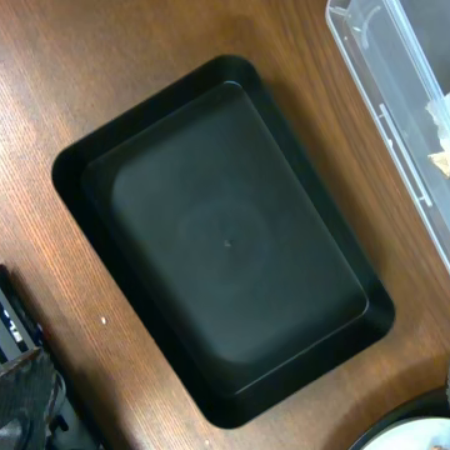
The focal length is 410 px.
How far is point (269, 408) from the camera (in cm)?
35.8
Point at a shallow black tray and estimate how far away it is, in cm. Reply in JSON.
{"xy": [191, 189], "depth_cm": 36.4}
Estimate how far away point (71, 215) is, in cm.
32.8
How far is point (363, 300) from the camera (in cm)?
38.1
